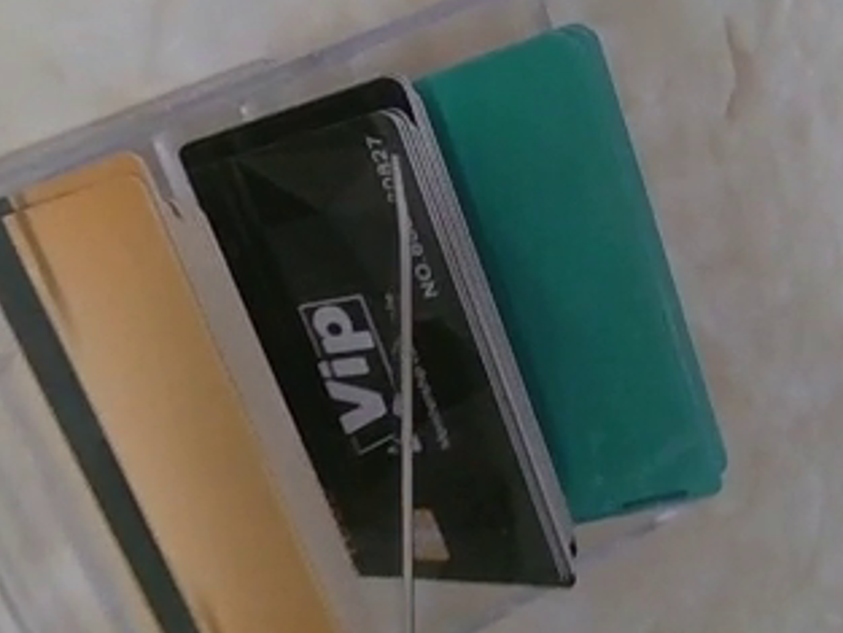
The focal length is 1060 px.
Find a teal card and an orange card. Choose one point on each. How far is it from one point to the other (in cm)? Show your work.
Teal card: pixel (566, 284), depth ≈ 18.2 cm
Orange card: pixel (176, 418), depth ≈ 17.1 cm
Gap in the image plane ≈ 6.8 cm
Depth gap = 18.2 - 17.1 = 1.1 cm
Total distance = sqrt(gap in the image plane^2 + depth gap^2) = sqrt(6.8^2 + 1.1^2) = 6.9 cm
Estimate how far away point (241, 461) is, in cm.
16.7
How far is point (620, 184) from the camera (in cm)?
17.6
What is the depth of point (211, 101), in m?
0.214
